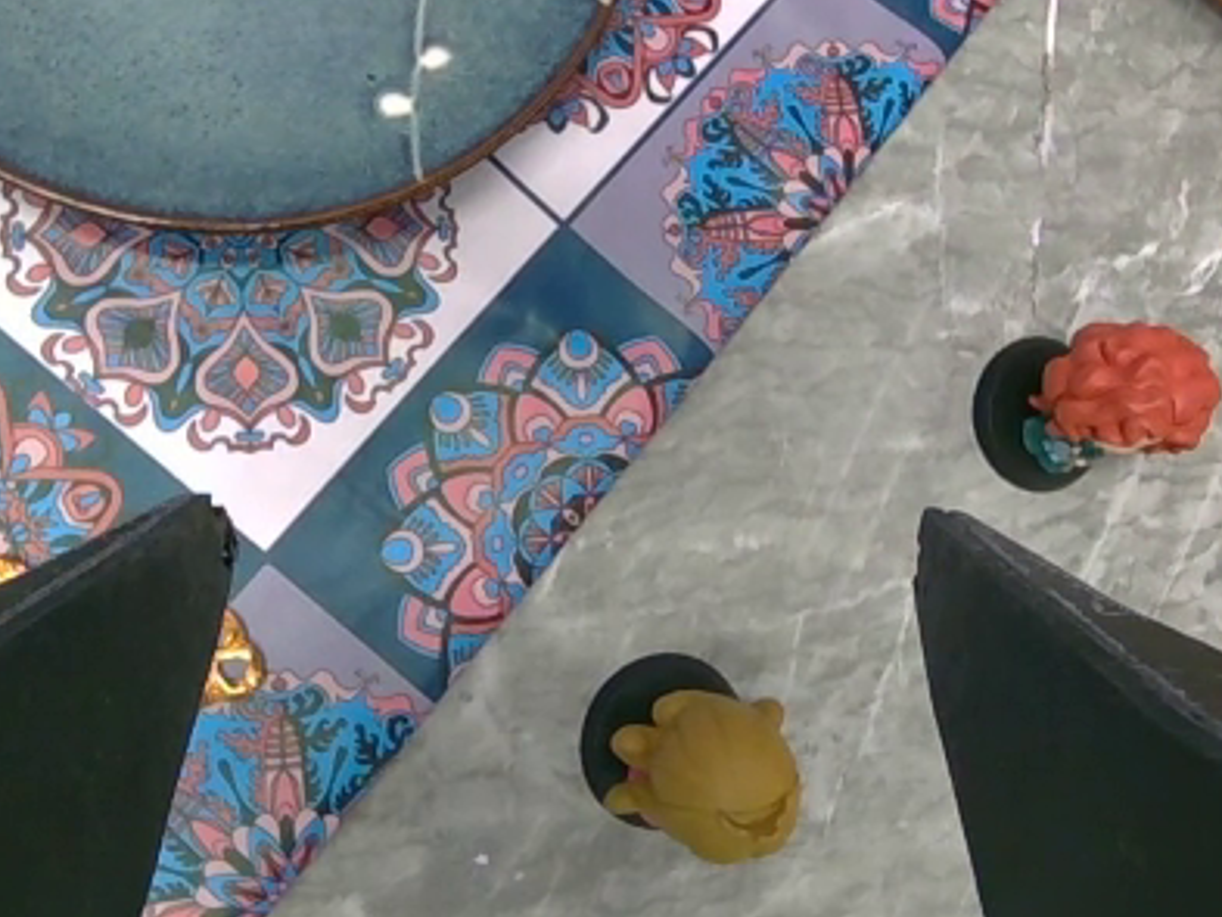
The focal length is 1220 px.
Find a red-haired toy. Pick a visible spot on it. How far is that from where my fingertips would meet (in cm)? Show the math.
Where the fingertips would meet: pixel (569, 532), depth ≈ 14.9 cm
Red-haired toy: pixel (1114, 393), depth ≈ 32.1 cm
Ahead = object depth − fingertip depth = 32.1 − 14.9 = 17.2 cm
Right of the fingertips ≈ 13.7 cm
Down from the fingertips ≈ -1.6 cm
Distance = √(ahead² + right² + down²) = √(17.2² + 13.7² + (-1.6)²) = 22.0 cm
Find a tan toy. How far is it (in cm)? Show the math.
Location: (688, 760)
Opposite edges: (662, 828), (730, 691)
Span in the image = √((730 − 662)² + (828 − 691)²) = 153 px
Actual span ≈ 3.6 cm
Depth = focal length × actual span ÷ span in the image = 1220 × 3.6 ÷ 153 = 28.7 cm
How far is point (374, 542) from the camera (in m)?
0.310
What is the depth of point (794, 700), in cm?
34.3
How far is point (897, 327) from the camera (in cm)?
35.9
